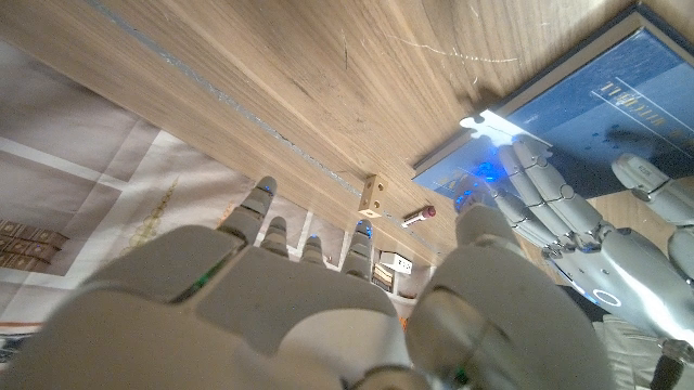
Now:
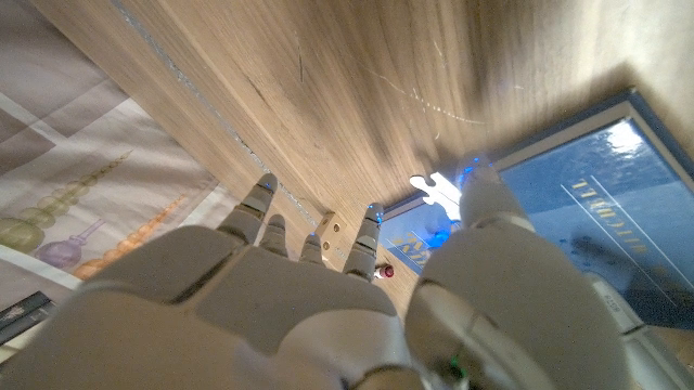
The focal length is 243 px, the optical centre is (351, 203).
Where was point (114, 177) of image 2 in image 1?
[174, 203]
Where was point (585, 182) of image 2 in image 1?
[611, 83]
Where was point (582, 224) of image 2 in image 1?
[611, 116]
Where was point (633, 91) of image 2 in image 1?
[640, 3]
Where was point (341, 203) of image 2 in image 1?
[382, 164]
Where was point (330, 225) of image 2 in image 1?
[375, 187]
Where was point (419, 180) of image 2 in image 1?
[468, 120]
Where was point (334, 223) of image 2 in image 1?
[378, 184]
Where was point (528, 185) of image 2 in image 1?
[563, 99]
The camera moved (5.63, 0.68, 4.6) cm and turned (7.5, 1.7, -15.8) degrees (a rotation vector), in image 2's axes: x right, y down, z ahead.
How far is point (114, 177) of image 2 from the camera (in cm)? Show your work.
Match in image 1: (174, 203)
Lens distortion: small
With the camera's turn undone = (174, 203) rotated by (-7.5, -1.7, 15.8) degrees = (166, 185)
Shift in x = 166 - 114 = 52 px
Pixels from centre = 166 - 351 = -185 px
Depth = (focal length * move right - pixels from centre * move ahead) / shift = (243 * 5.63 - (-185) * 4.6) / 52 = (1368.09 - (-851)) / 52 = 2219.09 / 52 = 42.7 cm
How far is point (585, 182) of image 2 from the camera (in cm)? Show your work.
Match in image 1: (611, 83)
Lens distortion: small, but non-square pixels can throw off triangulation
Estimated depth ≈ 12.0 cm
